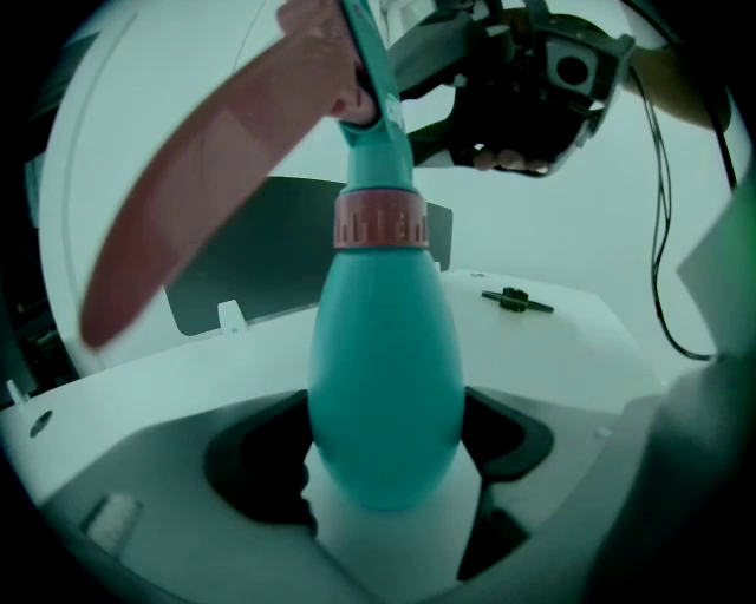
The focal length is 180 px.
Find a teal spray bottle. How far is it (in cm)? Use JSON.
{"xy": [383, 378], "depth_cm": 6.5}
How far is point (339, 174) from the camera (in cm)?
56.5
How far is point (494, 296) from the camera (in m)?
0.383
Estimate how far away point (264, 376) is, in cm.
17.2
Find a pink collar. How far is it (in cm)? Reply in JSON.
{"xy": [380, 221], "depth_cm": 7.1}
